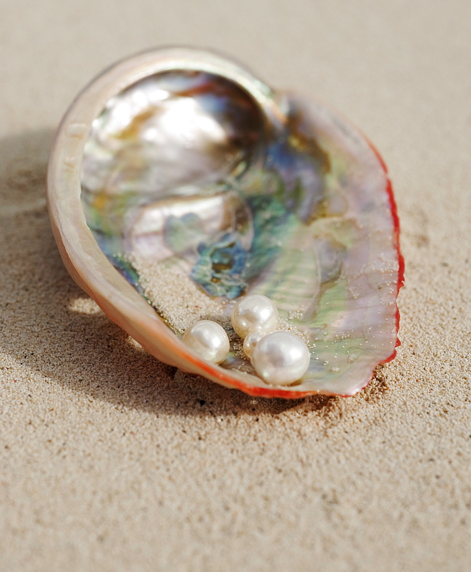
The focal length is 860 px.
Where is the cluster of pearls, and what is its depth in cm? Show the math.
Pixel: (257, 341)
Opposite edges: (194, 324), (310, 359)
Size in the image = √((310 − 194)² + (359 − 324)²) = 121 px
Real size ≈ 1.9 cm
Depth = focal length × real size / size in the image = 860 × 1.9 / 121 = 13.5 cm
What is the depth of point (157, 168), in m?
0.177
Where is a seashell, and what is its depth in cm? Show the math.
Pixel: (227, 217)
Opposite edges: (70, 111), (396, 331)
Size in the image = √((396 − 70)² + (331 − 111)²) = 393 px
Real size ≈ 7.6 cm
Depth = focal length × real size / size in the image = 860 × 7.6 / 393 = 16.6 cm
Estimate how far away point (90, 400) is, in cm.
13.8
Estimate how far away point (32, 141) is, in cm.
19.5
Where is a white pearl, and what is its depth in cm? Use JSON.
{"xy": [280, 358], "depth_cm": 13.2}
